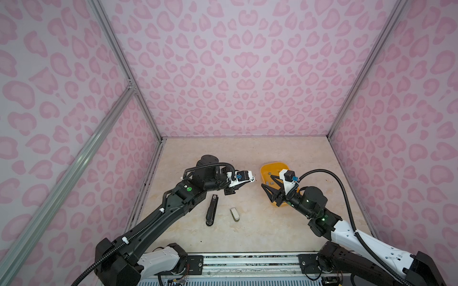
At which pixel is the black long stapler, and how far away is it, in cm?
(211, 209), 86.8 cm
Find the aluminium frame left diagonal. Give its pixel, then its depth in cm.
(131, 89), 91.5 cm
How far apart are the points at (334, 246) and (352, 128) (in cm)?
70.6
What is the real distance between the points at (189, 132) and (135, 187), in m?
0.48
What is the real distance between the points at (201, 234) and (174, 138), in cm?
68.4
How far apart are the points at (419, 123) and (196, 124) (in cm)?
109.0
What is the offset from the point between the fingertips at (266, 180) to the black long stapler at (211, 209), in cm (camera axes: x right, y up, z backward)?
-24.2, -16.3, -13.2
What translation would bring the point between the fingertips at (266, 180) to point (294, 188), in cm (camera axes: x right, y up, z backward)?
7.6, -0.7, 12.5
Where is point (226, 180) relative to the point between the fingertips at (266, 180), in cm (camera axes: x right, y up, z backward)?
-16.0, 1.7, 11.9
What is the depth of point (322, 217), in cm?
58.9
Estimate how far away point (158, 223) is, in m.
0.45
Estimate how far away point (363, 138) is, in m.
0.97
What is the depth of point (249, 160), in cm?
111.1
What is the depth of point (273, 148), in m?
1.17
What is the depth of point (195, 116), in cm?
114.5
